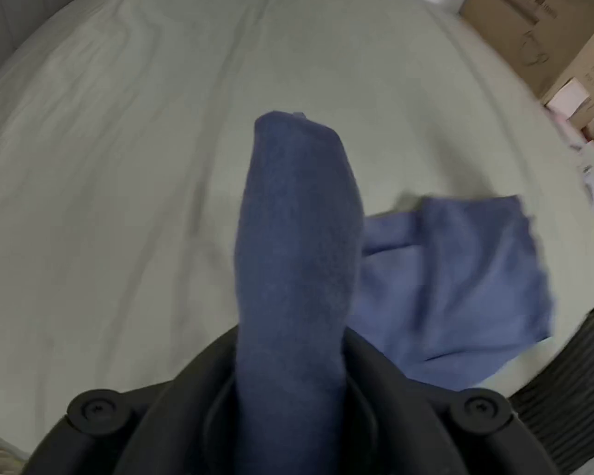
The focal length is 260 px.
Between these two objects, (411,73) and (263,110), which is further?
(411,73)

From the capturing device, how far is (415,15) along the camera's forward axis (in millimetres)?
519

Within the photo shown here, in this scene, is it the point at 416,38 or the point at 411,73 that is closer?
the point at 411,73

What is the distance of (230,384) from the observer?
0.070 m

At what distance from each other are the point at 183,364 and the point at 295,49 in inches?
15.81

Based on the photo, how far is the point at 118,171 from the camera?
20.1cm

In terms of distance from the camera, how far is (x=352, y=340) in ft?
0.272

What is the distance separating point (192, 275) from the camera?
187mm

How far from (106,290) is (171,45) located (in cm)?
33.7

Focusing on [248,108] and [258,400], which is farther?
[248,108]

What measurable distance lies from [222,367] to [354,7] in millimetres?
690

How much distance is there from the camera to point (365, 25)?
40.0 centimetres

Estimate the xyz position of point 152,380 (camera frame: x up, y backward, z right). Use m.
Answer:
(-0.106, -0.153, -0.100)

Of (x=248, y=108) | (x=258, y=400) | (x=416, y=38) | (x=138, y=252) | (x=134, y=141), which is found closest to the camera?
(x=258, y=400)

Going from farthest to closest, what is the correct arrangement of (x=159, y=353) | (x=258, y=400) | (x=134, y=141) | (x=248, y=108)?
1. (x=248, y=108)
2. (x=134, y=141)
3. (x=159, y=353)
4. (x=258, y=400)

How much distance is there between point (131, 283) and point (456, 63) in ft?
2.246

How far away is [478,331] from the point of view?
0.668ft

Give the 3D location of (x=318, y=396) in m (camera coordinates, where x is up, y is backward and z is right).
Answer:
(-0.047, -0.069, 0.007)

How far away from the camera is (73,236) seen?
0.564 ft

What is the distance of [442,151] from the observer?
0.294 m

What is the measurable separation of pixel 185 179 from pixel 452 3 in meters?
1.327

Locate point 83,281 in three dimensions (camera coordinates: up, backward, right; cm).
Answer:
(-4.2, -16.3, -16.8)

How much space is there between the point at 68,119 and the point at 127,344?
260 millimetres
